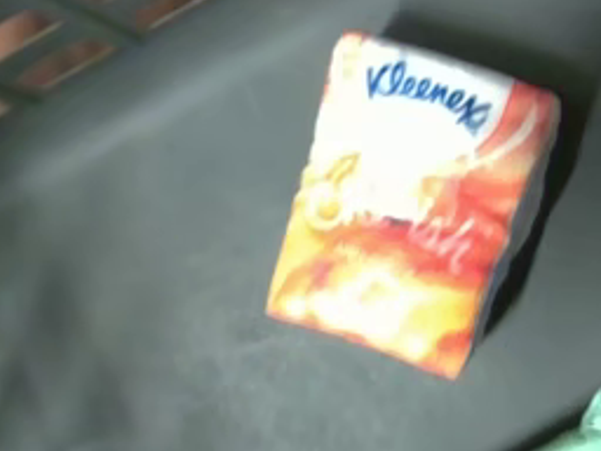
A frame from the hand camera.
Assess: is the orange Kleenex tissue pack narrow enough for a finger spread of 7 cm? yep
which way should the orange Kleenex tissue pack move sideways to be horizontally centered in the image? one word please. left
